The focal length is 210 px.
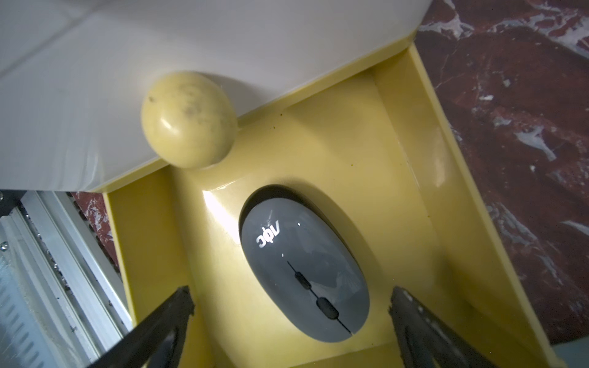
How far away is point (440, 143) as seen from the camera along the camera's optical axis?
10.2 cm

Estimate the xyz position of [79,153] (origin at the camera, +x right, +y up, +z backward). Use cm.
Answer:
(-8.9, 1.1, -8.8)

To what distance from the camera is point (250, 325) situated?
167 millimetres

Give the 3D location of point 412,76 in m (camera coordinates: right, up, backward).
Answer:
(0.062, 0.049, -0.104)

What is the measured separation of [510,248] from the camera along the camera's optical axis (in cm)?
13.6

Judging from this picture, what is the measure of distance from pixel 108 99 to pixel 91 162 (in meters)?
0.046

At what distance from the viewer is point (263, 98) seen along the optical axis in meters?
0.093

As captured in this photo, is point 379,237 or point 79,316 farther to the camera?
point 79,316

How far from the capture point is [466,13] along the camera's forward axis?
0.152 metres

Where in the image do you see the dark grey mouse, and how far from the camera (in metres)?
(303, 274), 0.128 metres

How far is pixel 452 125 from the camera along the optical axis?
14.8 centimetres

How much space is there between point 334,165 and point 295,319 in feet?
0.340

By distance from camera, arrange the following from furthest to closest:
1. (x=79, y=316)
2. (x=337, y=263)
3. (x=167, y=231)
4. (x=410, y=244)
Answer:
(x=79, y=316), (x=167, y=231), (x=410, y=244), (x=337, y=263)

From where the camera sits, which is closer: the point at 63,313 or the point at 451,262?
the point at 451,262

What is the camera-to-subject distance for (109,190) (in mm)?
129

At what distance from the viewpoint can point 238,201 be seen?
6.87 inches

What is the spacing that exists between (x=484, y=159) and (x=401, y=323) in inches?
4.94

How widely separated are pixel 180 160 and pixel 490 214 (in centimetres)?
18.7
